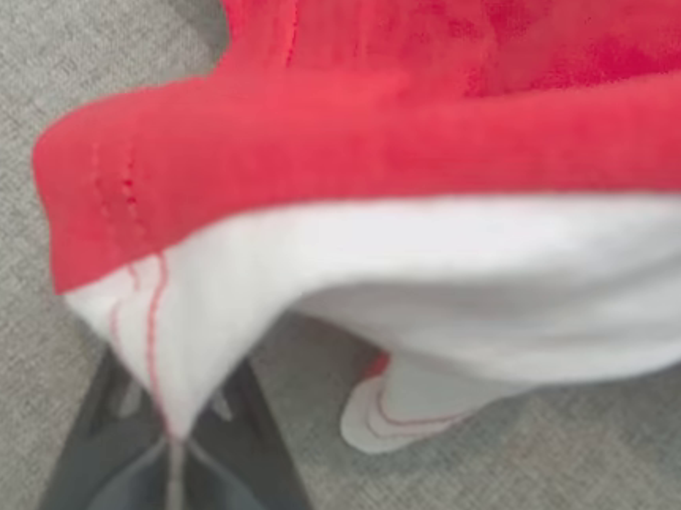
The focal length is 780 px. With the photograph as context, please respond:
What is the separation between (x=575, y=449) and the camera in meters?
0.170

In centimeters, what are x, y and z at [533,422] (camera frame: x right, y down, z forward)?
(3.8, 3.4, 16.9)

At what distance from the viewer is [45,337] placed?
145 mm

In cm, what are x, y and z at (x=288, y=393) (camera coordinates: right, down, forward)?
(-1.0, 2.8, 15.5)

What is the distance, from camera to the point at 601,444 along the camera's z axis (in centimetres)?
17.2

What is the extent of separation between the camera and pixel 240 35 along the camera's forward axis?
0.162 m

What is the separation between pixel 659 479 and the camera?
0.174 m

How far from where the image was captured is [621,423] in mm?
175

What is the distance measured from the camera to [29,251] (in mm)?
151

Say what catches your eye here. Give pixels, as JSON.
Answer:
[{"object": "garment", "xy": [560, 26]}]

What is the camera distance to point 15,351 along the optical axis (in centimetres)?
14.3
